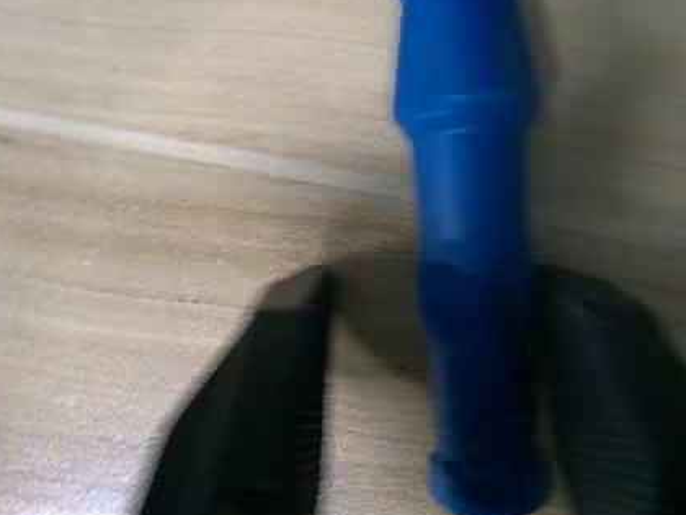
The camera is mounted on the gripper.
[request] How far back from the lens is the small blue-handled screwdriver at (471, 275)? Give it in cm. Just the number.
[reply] 9.1
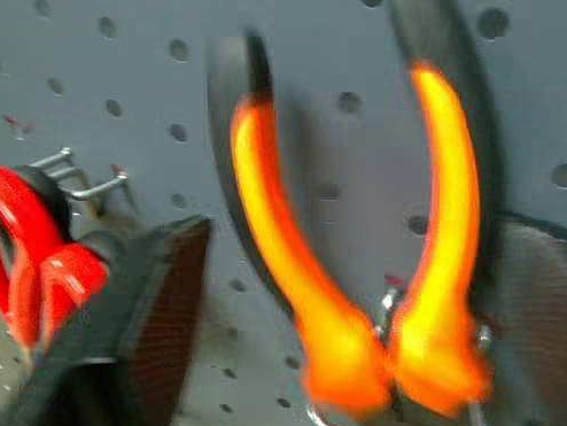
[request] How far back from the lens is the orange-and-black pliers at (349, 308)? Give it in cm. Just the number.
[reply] 11.2
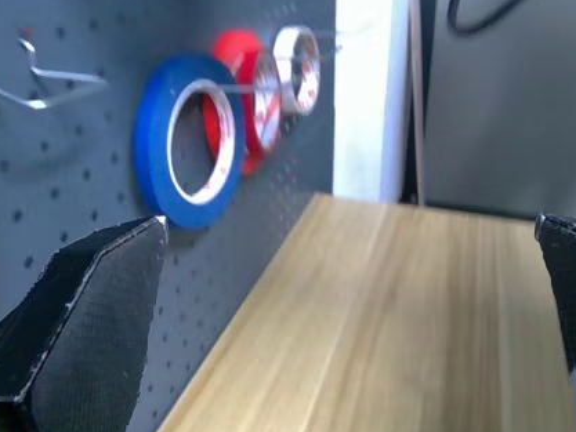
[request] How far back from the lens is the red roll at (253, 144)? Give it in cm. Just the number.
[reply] 42.9
